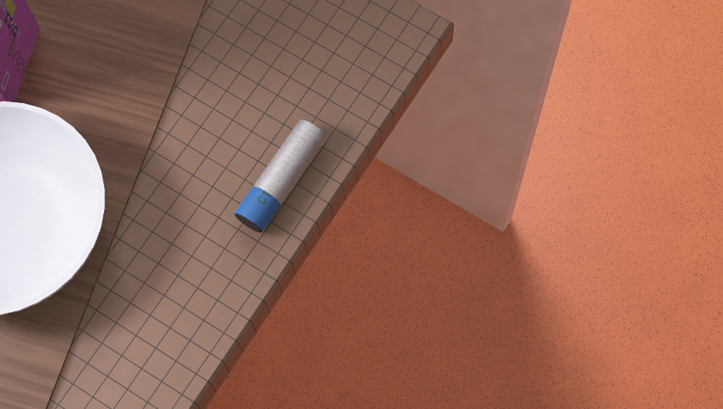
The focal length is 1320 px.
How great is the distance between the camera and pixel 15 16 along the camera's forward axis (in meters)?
0.724

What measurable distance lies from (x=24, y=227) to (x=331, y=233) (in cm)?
89.6

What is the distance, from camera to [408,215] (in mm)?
1610

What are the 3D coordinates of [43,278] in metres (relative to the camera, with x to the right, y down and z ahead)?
(-0.171, 0.039, 0.706)

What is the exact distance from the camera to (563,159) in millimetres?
1629

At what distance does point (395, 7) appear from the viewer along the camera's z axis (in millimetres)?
767

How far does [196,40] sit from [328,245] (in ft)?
2.790

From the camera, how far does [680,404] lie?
1528 mm

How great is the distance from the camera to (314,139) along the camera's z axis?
724 millimetres

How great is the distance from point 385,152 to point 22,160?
35.23 inches

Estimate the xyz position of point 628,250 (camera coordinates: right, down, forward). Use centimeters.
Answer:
(32.2, 5.6, 158.9)

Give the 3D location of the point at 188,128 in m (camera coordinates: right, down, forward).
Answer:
(-0.098, -0.043, 0.745)

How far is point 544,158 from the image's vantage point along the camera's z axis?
1.630 meters

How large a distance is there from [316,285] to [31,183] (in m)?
0.871

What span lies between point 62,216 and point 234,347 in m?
0.120

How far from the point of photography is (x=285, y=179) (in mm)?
716

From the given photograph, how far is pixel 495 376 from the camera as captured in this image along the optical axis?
154.3 centimetres

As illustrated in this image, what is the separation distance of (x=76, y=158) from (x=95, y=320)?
3.50 inches
